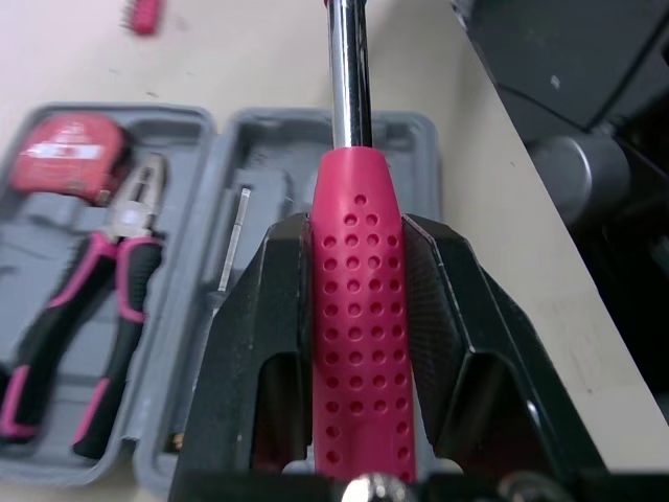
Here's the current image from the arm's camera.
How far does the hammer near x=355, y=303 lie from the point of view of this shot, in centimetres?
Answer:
8.3 cm
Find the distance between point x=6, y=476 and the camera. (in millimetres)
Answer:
168 mm
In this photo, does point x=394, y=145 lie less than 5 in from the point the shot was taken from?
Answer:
no
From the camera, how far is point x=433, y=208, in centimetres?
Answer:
20.5 cm
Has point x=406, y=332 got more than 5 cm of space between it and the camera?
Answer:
yes
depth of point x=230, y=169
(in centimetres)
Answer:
22.8 cm
